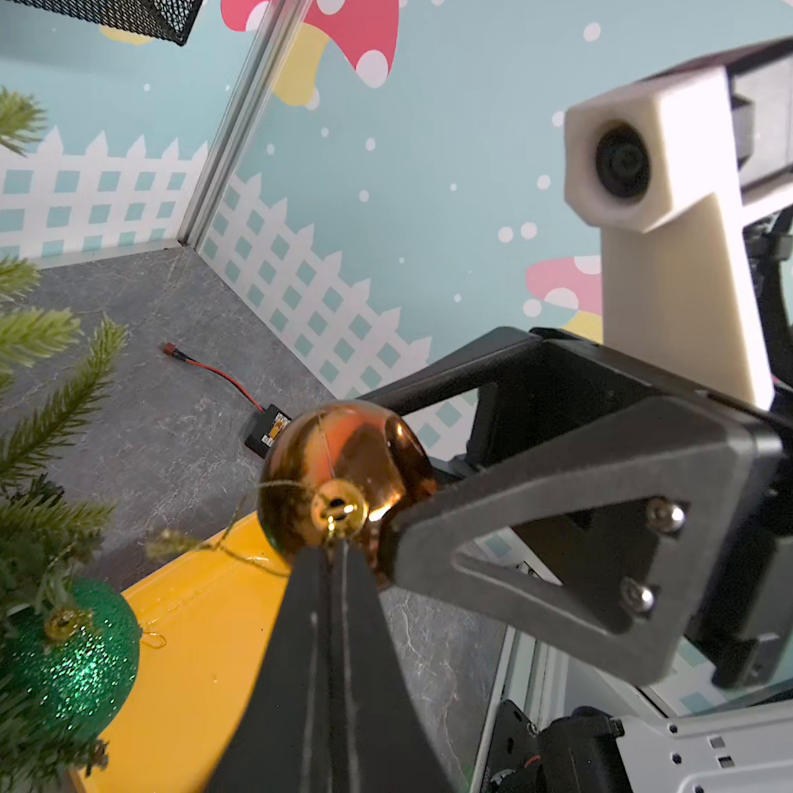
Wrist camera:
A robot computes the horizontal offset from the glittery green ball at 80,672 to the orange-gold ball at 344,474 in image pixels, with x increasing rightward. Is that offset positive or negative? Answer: Positive
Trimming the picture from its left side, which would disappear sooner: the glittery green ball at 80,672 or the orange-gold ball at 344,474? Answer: The glittery green ball
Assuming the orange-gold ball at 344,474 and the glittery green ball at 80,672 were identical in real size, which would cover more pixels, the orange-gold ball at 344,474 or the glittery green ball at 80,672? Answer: The orange-gold ball
